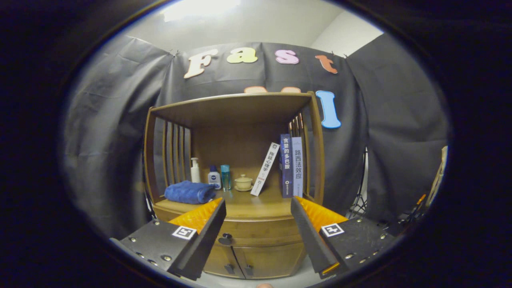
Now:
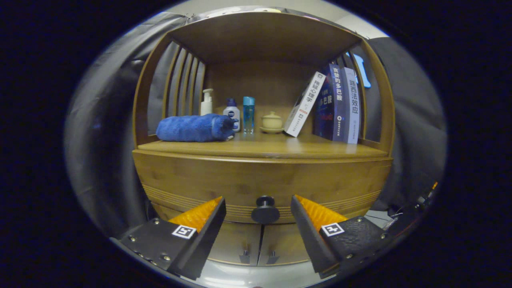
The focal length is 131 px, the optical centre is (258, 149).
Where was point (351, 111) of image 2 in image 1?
[295, 177]
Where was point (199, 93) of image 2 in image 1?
[189, 156]
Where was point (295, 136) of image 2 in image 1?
[257, 195]
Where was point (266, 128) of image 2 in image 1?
[238, 189]
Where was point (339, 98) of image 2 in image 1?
[287, 167]
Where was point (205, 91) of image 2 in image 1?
[193, 159]
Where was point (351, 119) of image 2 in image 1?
[294, 183]
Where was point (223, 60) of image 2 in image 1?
[203, 126]
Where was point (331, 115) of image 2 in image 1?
[282, 179]
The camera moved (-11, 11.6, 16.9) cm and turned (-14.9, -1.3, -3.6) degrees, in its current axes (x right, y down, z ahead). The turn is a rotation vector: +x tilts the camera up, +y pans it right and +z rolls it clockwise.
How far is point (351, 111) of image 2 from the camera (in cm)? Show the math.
Same point in image 1: (295, 177)
Lens distortion: too large to triangulate
Estimated depth ≈ 26.0 cm
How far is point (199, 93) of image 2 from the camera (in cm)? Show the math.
Same point in image 1: (189, 156)
Lens distortion: too large to triangulate
Estimated depth ≈ 44.0 cm
